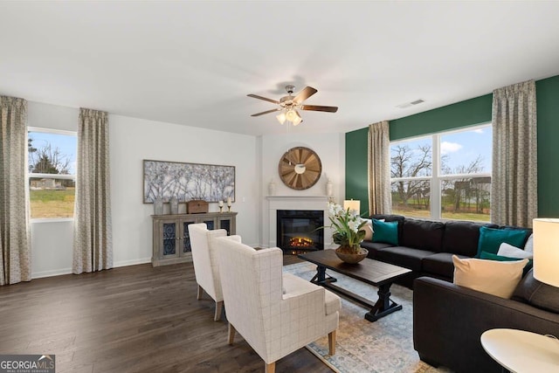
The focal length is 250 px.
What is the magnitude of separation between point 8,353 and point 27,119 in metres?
3.37

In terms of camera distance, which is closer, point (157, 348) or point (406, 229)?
point (157, 348)

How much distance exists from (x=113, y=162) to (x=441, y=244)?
559 centimetres

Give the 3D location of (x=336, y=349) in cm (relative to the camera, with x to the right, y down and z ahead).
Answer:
(49, 138, 208)

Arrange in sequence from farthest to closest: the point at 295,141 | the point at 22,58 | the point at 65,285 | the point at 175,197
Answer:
1. the point at 295,141
2. the point at 175,197
3. the point at 65,285
4. the point at 22,58

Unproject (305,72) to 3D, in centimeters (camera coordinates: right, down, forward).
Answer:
(29, -129, 276)

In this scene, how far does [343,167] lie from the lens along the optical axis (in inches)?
225

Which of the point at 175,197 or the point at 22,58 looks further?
the point at 175,197

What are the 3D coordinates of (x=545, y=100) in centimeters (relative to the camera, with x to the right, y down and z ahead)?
(333, -108, 306)

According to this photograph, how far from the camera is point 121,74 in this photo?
2.87 metres

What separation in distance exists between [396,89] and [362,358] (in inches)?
123

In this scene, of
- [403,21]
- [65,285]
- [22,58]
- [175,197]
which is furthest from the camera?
[175,197]

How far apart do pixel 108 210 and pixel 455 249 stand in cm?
551

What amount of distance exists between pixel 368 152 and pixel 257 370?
4.39m

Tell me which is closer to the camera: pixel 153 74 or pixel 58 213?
pixel 153 74

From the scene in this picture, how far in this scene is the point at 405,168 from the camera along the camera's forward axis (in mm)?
4766

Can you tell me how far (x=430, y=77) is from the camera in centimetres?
295

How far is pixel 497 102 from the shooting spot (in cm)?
337

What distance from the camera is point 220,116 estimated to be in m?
4.47

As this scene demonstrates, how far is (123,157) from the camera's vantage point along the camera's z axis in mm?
4500

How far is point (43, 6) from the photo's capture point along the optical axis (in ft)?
5.92

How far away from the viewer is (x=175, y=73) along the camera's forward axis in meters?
2.85

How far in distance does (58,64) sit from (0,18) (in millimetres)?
726
